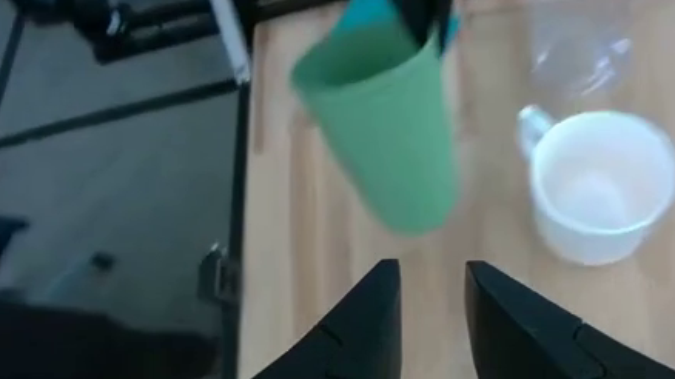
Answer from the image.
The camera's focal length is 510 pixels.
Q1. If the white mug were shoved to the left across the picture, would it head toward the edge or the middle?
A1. the middle

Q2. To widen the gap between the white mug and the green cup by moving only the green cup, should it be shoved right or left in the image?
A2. left

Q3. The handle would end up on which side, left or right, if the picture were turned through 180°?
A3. left

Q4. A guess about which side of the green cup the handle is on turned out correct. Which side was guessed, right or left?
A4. right

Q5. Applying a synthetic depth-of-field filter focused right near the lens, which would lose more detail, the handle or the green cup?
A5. the handle

